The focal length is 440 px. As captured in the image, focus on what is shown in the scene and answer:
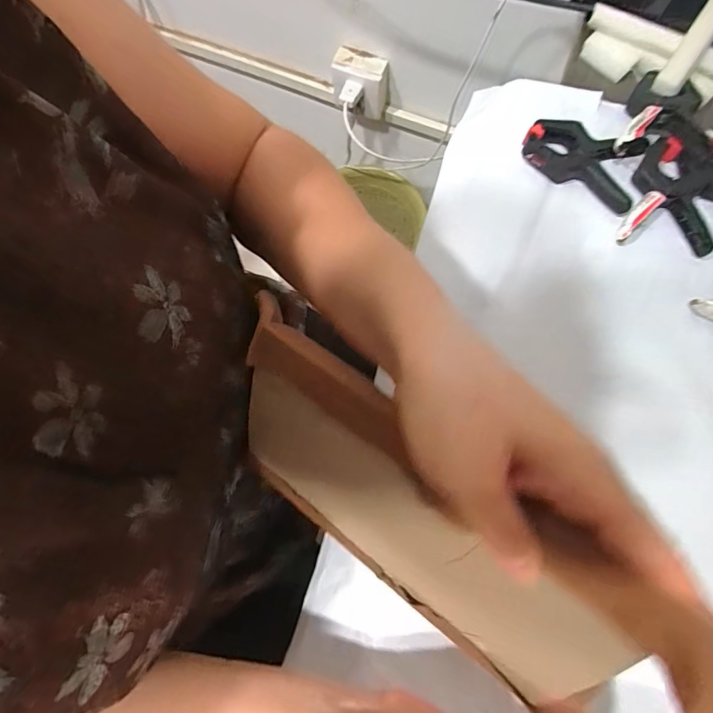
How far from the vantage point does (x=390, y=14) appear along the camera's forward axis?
631 millimetres

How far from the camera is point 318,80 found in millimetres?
803

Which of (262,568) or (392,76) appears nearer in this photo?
(262,568)

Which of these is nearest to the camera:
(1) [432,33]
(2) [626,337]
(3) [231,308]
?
(3) [231,308]

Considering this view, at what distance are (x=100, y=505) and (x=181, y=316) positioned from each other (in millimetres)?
87

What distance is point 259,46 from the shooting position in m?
0.81

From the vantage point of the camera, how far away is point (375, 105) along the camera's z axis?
0.76 metres

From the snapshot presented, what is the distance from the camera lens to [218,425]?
244 millimetres

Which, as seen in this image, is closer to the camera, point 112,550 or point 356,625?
point 112,550

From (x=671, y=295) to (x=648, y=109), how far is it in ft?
0.53

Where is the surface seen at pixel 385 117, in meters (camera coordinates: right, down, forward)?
(0.054, -0.444, 0.815)

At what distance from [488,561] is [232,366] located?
0.522 feet

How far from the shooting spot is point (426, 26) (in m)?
0.60

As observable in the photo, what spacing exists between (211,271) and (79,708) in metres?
0.21

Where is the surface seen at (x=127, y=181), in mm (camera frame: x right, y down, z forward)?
(-97, -74, 184)

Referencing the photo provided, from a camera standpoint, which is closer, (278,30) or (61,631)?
(61,631)

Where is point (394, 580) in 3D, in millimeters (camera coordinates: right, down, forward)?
(23, 134, 262)

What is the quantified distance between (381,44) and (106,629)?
2.703ft

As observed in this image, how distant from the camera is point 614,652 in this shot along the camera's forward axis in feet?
0.60

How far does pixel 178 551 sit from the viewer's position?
0.23m

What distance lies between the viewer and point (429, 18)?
574 millimetres

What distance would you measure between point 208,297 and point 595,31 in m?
0.46

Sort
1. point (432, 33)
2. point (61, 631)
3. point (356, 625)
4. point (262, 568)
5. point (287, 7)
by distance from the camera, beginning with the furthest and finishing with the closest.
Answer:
point (287, 7)
point (432, 33)
point (262, 568)
point (356, 625)
point (61, 631)
